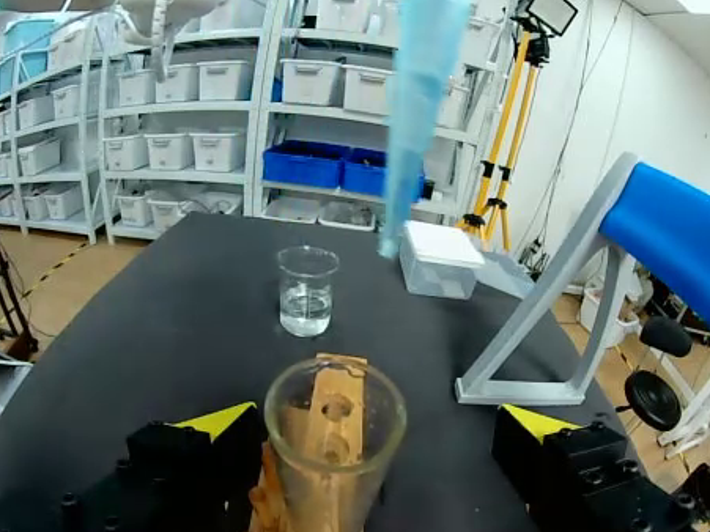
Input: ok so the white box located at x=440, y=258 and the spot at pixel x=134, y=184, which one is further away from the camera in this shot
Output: The spot at pixel x=134, y=184.
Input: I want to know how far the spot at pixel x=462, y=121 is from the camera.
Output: Approx. 193.4 cm.
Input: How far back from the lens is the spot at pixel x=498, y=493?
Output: Approx. 20.8 cm.
